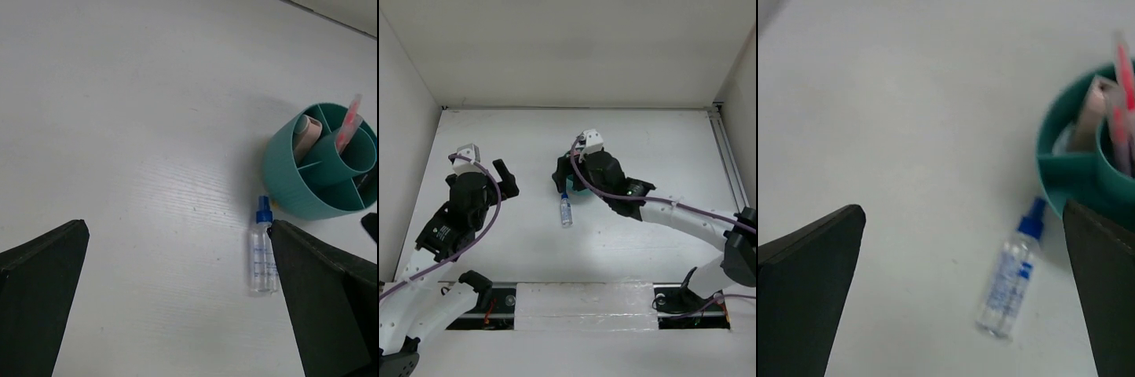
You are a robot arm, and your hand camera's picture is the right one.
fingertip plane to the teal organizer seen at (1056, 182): 10 centimetres.
